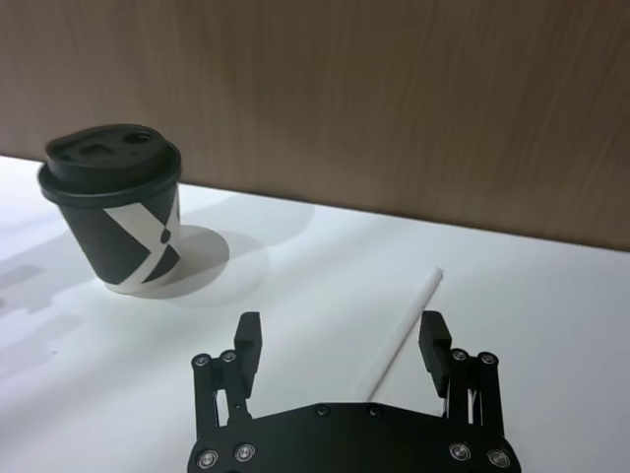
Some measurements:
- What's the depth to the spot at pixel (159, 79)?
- The depth is 14.6in.
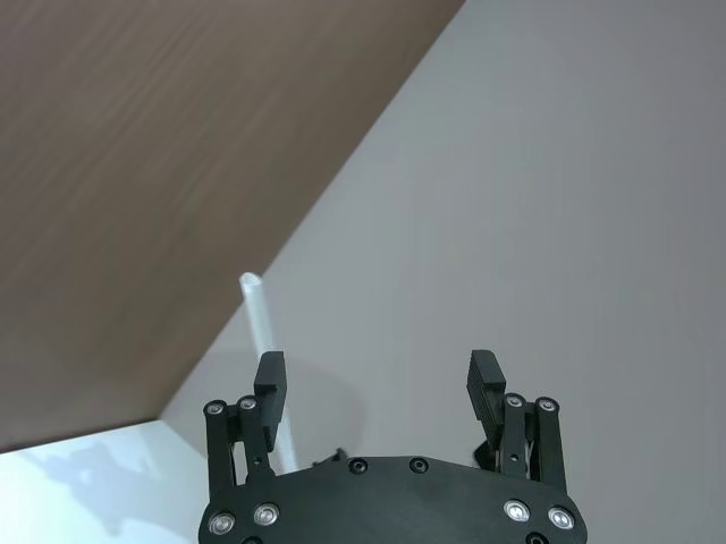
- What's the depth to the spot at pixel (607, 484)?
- The depth is 25.3in.
